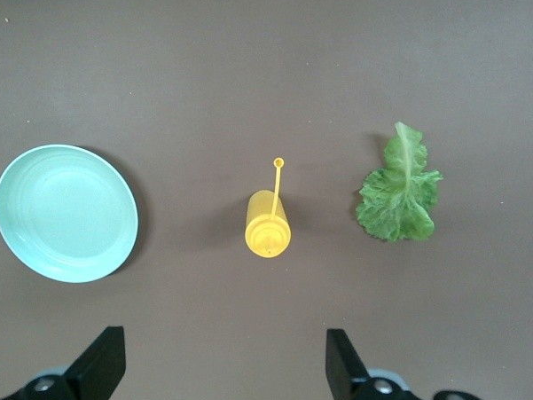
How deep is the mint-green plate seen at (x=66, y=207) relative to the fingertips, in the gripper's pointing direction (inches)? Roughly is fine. Approx. 13 inches
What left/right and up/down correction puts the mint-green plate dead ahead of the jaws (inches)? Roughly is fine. Left 10 inches, up 1 inch
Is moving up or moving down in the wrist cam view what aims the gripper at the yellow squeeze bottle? Up
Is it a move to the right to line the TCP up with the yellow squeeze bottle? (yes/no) Yes
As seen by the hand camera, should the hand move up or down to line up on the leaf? Up
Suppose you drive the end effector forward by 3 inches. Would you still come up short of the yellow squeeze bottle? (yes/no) Yes
